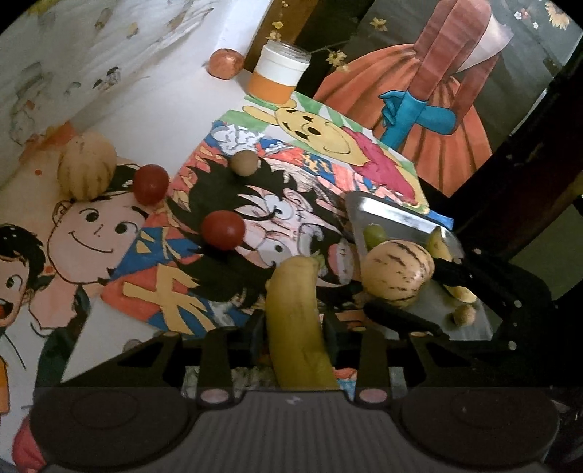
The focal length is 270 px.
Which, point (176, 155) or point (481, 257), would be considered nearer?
point (481, 257)

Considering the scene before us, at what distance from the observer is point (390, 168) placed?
1.554ft

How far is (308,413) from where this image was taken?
0.169 ft

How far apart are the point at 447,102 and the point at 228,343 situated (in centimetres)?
86.0

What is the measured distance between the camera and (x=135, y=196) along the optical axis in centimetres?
17.9

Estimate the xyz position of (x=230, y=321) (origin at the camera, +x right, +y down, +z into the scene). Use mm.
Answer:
(-41, 45, 169)

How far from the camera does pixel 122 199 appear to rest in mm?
184

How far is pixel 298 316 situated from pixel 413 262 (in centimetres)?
8.4

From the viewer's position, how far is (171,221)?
0.194 metres

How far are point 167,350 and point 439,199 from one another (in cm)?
102.4

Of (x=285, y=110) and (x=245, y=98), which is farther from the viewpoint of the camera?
(x=285, y=110)

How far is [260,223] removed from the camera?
23.6 centimetres

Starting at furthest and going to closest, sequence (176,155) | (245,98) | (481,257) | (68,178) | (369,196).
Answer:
(245,98) > (369,196) > (176,155) > (481,257) > (68,178)

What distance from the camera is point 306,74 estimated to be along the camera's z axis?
25.19 inches

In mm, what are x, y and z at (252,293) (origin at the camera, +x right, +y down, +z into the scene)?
(-30, 29, 192)

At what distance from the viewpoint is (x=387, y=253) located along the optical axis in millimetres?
178

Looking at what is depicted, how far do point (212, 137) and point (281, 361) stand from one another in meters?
0.258

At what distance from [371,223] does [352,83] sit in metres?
0.556

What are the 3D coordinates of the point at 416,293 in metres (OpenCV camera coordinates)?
(0.083, 0.027, 0.168)

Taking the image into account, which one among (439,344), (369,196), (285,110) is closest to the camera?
(439,344)

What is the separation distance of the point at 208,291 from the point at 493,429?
171 millimetres

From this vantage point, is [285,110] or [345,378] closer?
[345,378]

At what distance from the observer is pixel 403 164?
531 millimetres
